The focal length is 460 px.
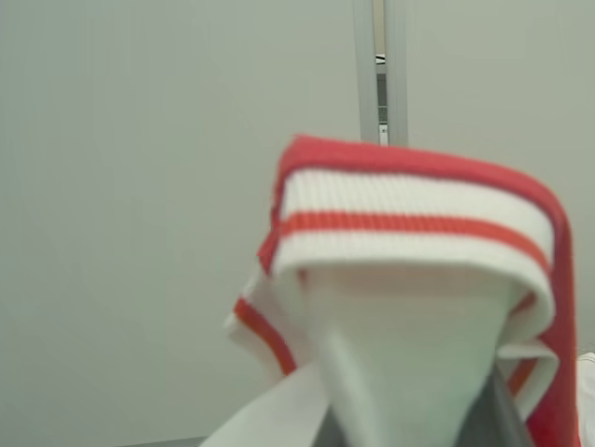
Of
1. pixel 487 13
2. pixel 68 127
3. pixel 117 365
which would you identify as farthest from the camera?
pixel 117 365

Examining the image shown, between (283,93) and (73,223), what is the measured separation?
41.9 cm

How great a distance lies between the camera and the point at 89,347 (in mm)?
923

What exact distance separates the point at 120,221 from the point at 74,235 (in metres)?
0.08

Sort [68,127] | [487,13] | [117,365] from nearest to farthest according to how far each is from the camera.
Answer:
[487,13], [68,127], [117,365]

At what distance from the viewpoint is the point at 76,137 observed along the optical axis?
33.12 inches

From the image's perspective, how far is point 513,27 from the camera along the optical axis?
0.74 m

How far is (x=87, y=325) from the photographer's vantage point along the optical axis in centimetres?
91.4

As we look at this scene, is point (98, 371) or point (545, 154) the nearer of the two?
point (545, 154)

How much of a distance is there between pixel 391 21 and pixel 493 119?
0.807 feet

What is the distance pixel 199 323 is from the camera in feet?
2.95

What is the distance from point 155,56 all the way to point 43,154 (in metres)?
0.25

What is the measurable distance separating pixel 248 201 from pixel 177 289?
0.21m

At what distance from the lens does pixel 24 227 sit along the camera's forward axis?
2.892ft

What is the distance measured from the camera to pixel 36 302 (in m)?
0.91

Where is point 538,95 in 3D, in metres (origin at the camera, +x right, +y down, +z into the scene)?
(0.432, -0.234, 0.763)

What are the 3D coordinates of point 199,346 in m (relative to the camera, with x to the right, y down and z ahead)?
(-0.177, 0.230, 0.910)

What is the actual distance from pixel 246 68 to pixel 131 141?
0.23 m

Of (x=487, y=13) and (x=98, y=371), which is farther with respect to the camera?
(x=98, y=371)

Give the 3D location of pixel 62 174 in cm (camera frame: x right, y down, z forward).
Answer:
(-37.9, -8.0, 85.7)

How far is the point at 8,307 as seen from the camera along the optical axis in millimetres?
915

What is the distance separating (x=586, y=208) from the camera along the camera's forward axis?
79.5 cm

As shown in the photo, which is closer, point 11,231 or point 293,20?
point 293,20
